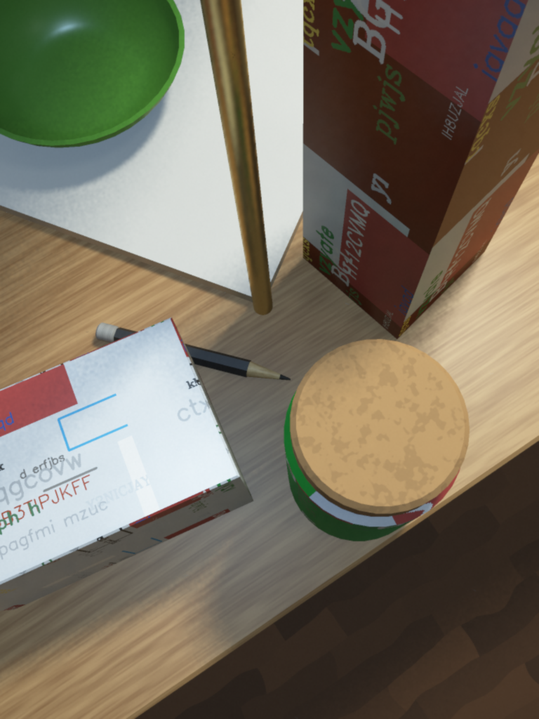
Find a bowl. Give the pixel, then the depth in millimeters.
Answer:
(84, 67), 385 millimeters

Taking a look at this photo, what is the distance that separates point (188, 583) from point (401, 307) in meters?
0.16

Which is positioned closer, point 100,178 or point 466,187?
point 466,187

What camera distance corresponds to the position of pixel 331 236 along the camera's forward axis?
0.30m

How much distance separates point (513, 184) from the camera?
0.28m

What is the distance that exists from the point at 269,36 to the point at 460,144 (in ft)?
0.80

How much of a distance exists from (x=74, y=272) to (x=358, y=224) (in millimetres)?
162

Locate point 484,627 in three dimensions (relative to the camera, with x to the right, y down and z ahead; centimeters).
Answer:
(29.5, 36.7, 91.6)

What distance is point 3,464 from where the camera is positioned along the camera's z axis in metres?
0.25

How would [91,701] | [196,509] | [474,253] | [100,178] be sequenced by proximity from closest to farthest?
[196,509] → [91,701] → [474,253] → [100,178]

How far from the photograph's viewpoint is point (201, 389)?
253 mm

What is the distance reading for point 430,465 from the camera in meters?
0.21

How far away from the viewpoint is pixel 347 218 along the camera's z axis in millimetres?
278

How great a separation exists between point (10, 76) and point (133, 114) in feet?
0.26

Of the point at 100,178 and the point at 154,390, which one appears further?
the point at 100,178

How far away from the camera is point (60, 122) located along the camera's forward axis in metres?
0.37

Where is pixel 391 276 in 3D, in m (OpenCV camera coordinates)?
(0.052, -0.035, 0.287)

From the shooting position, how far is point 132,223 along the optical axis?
0.35 meters
